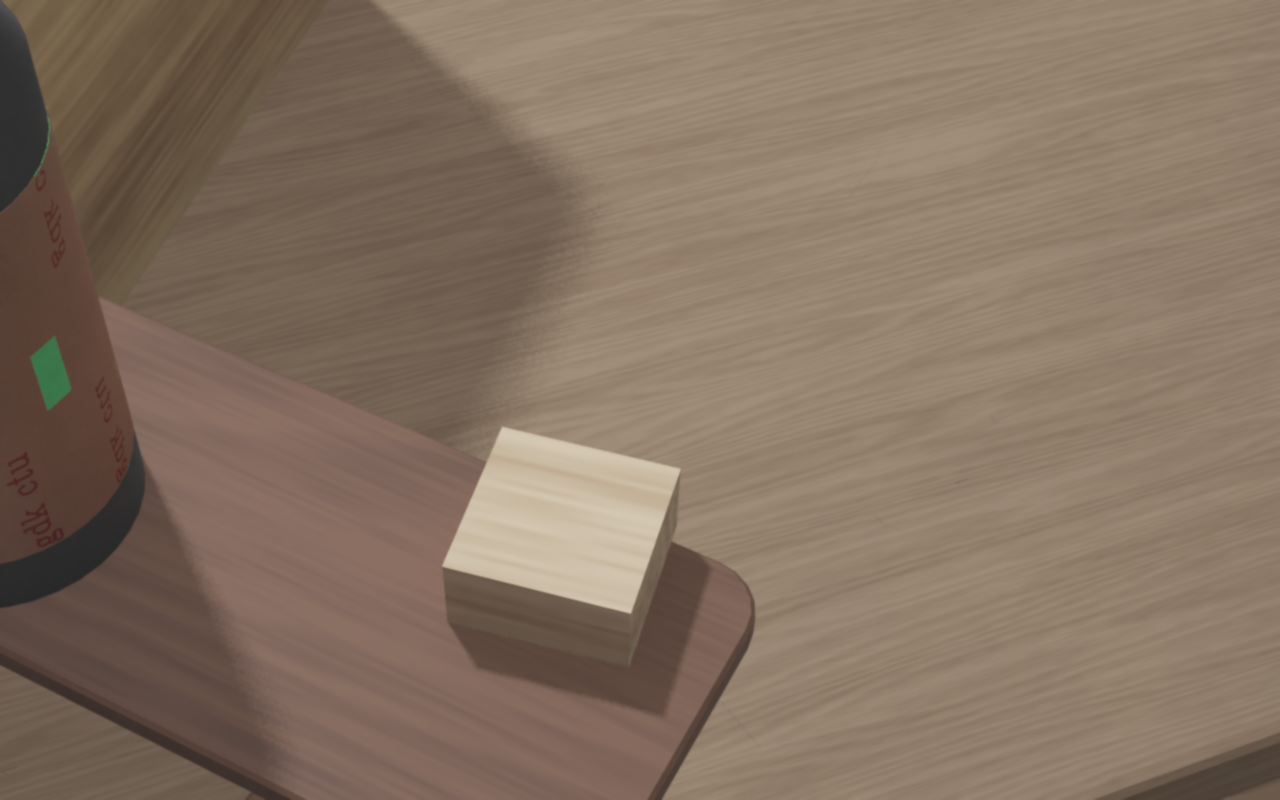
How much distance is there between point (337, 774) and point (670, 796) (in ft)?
0.58

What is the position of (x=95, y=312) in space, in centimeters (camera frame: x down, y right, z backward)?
(-1.7, -10.8, -38.1)

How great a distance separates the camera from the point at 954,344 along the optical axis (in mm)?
652

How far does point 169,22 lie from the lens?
0.64m

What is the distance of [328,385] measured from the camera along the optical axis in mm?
633

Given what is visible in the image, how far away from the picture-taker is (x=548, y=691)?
0.39 metres

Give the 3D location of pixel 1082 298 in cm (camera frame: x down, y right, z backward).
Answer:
(-3.5, 15.4, -66.7)

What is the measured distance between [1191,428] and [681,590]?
11.06 inches

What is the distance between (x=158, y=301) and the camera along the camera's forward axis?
2.152 ft

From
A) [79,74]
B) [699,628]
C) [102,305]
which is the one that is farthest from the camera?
[79,74]

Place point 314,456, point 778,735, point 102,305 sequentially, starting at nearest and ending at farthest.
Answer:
point 314,456, point 102,305, point 778,735

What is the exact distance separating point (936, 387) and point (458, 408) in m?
0.16

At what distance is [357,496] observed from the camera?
0.42 meters

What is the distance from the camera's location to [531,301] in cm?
66.0

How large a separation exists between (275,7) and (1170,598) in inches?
15.22

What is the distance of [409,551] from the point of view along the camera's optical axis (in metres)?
0.41

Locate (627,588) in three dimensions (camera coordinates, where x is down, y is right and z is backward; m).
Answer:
(0.038, -0.003, -0.386)

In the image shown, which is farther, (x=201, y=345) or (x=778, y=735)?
(x=778, y=735)

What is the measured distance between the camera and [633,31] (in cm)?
75.7

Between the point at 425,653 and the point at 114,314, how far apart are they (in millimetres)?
125

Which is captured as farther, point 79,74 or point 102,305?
point 79,74

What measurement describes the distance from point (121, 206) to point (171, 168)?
0.114 ft

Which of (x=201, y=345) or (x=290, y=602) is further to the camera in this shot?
(x=201, y=345)
